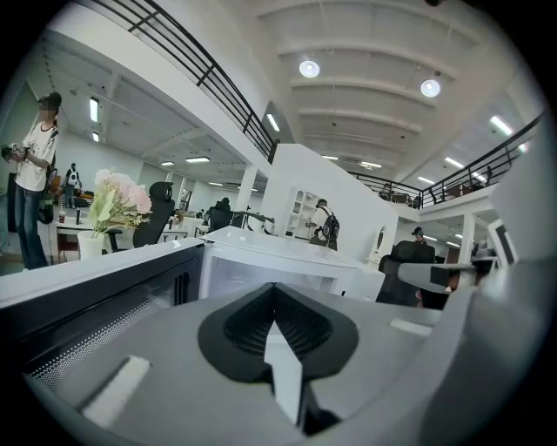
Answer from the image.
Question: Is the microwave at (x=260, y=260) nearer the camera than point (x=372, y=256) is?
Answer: yes

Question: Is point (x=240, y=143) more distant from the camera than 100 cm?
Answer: yes

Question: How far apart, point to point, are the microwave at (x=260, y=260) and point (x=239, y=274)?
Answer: 30.9 cm

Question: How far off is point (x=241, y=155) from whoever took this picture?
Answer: 290.9 cm

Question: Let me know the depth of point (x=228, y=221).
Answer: 247.8 cm

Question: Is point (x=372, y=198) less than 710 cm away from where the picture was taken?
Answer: yes

